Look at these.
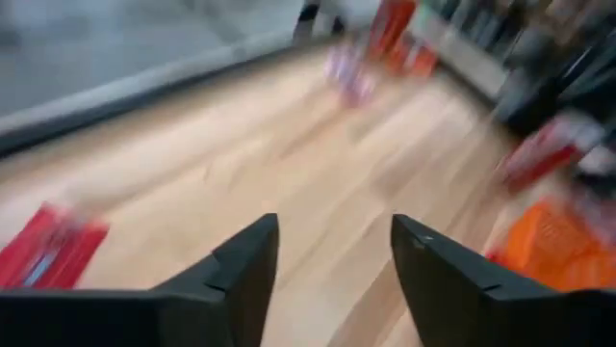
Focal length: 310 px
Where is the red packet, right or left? left
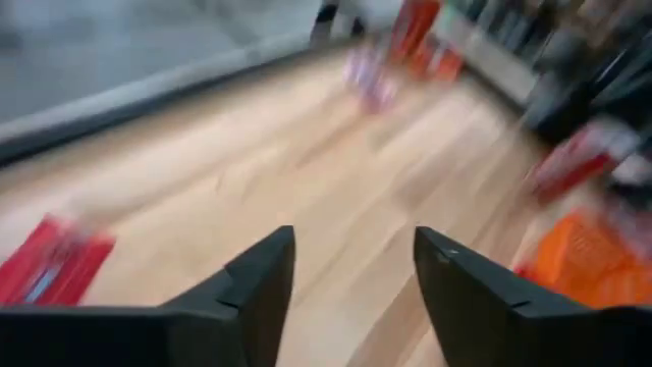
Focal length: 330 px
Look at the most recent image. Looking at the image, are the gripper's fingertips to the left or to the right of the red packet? right
